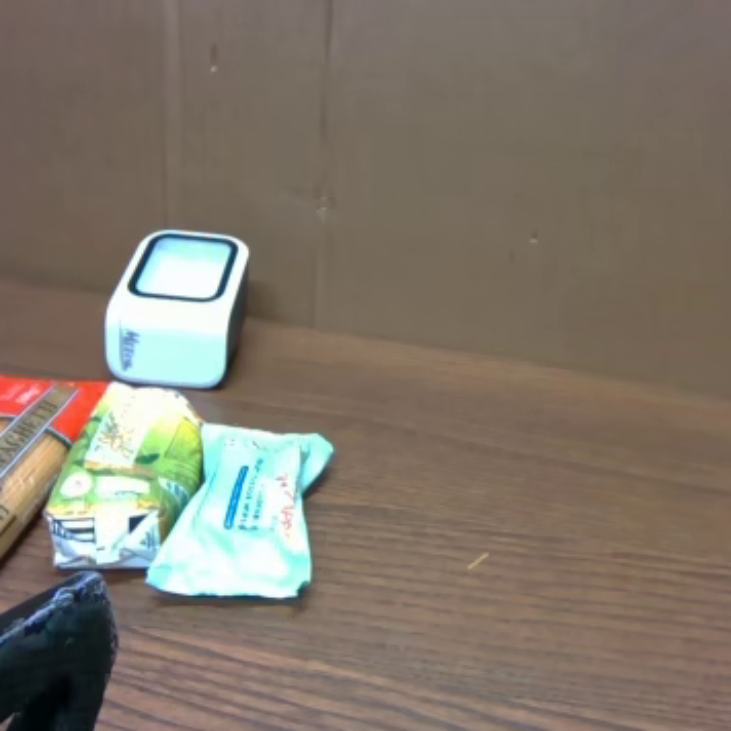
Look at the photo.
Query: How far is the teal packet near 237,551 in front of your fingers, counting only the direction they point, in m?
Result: approximately 0.188 meters
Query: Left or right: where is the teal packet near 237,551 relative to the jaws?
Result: left
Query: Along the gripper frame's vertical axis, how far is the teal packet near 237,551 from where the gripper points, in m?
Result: down 0.148 meters
